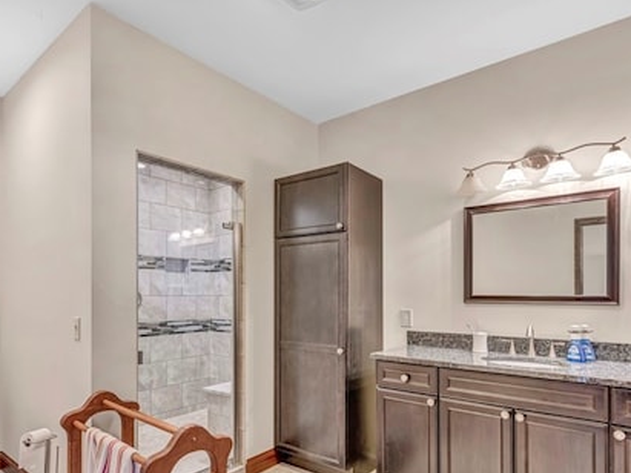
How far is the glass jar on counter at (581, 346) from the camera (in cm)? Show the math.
Edge pixels: (581, 324), (581, 363)
Physical size ≈ 21.0 cm
Size in pixels = 363 − 324 = 39 px
Focal length ≈ 420 px
Distance = focal length × physical size / size in pixels = 420 × 21.0 / 39 = 226.2 cm
